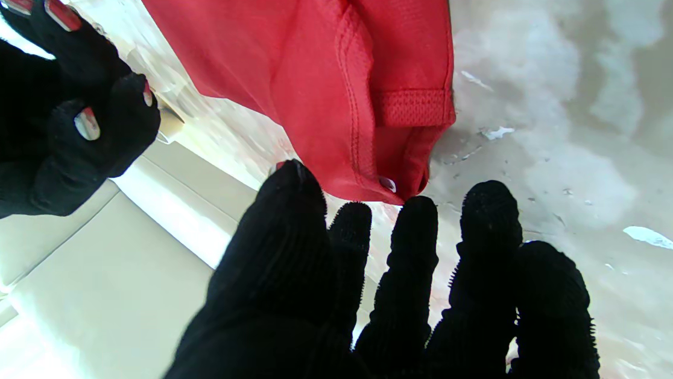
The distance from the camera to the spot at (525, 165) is 0.137 m.
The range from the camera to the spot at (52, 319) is 0.508 m.
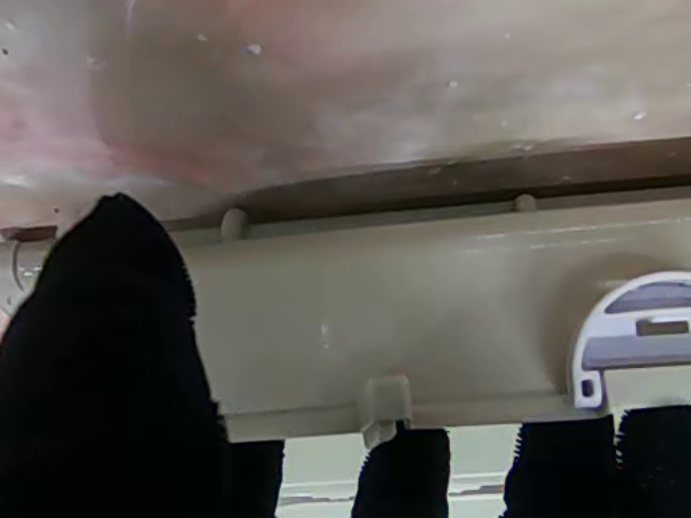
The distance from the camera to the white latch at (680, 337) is 0.145 m.
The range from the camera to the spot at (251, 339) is 0.154 m.
